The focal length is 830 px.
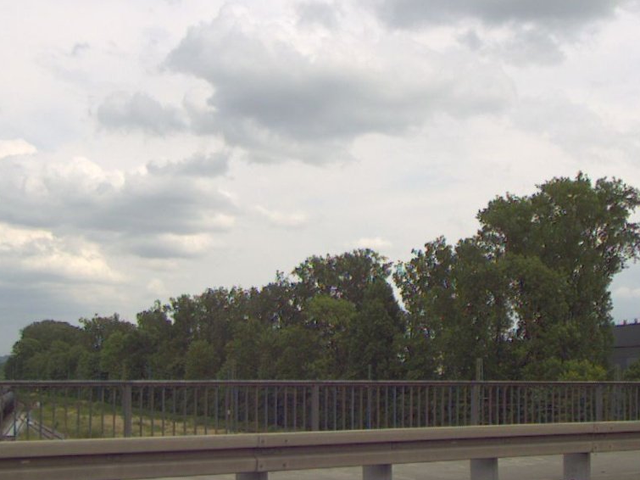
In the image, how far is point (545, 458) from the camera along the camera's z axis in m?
10.1

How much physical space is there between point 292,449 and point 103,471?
157 centimetres

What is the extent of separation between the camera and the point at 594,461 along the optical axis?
32.4 feet

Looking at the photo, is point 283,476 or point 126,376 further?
point 126,376

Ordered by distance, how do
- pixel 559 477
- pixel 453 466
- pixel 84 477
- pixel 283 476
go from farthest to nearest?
pixel 453 466, pixel 559 477, pixel 283 476, pixel 84 477

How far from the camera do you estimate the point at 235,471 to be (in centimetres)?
815

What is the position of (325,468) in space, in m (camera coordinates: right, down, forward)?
(0.07, 2.36, 8.77)

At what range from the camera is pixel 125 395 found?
9.23 metres

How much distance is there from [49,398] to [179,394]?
1523 mm

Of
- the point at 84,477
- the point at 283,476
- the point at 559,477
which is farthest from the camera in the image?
the point at 559,477

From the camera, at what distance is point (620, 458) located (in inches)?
404

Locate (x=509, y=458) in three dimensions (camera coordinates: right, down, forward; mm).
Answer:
(2310, 2554, 10027)

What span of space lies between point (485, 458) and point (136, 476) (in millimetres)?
3486

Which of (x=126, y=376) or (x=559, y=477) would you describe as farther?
(x=126, y=376)

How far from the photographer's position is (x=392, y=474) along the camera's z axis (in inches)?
331

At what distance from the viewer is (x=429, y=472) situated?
28.6 ft

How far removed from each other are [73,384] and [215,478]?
83.7 inches

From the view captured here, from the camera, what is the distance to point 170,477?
7883 mm

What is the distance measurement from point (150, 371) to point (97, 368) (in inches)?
24.1

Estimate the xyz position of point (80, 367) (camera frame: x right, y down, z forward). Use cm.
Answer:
(-265, 135, 903)

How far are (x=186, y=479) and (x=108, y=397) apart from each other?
1.91 m

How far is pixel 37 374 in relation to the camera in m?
8.78
